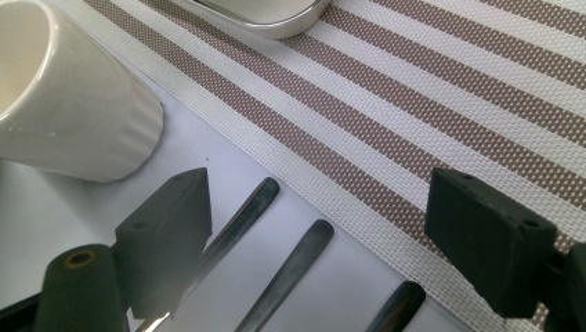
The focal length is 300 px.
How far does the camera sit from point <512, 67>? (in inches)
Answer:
~5.2in
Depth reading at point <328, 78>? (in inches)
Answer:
~6.0in
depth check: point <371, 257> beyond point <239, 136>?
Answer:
No
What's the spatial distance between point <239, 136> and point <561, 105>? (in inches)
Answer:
~5.6in
